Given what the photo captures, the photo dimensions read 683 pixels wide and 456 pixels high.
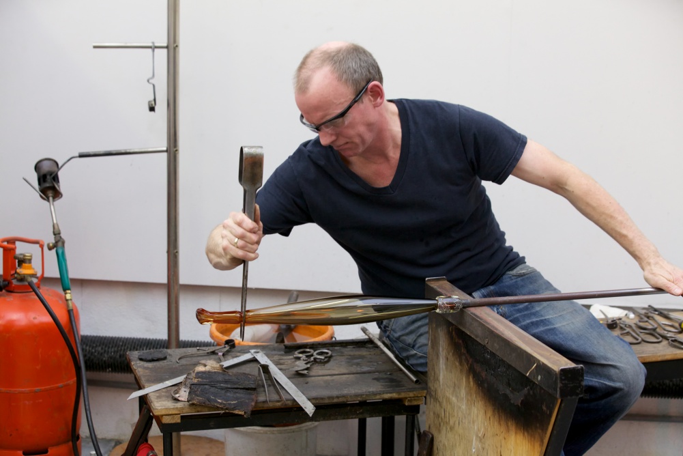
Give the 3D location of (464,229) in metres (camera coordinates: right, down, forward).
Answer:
(0.41, 0.00, 2.15)

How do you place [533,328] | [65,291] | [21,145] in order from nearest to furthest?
1. [533,328]
2. [65,291]
3. [21,145]

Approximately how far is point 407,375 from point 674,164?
5.38ft

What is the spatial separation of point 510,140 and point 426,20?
0.91 meters

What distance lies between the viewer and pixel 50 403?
2.55 meters

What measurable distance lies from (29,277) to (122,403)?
1011mm

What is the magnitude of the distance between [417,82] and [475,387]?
1.56m

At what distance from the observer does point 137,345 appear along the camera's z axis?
301cm

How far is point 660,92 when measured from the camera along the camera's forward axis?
2747mm

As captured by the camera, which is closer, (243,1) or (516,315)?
(516,315)

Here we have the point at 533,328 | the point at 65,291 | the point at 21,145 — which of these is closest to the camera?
the point at 533,328

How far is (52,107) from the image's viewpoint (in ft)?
9.83

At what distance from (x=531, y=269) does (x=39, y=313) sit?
6.13 feet

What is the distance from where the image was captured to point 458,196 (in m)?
2.11

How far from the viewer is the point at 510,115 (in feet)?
9.15

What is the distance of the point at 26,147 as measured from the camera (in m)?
3.04

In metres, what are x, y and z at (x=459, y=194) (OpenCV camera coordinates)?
(0.39, -0.11, 2.11)

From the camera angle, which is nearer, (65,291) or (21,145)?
(65,291)

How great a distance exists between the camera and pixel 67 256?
10.1 ft

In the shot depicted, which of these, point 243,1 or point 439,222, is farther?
point 243,1

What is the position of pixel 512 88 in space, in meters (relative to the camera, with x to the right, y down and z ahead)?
(0.74, -0.60, 2.77)

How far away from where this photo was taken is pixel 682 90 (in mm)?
2747

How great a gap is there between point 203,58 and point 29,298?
125cm
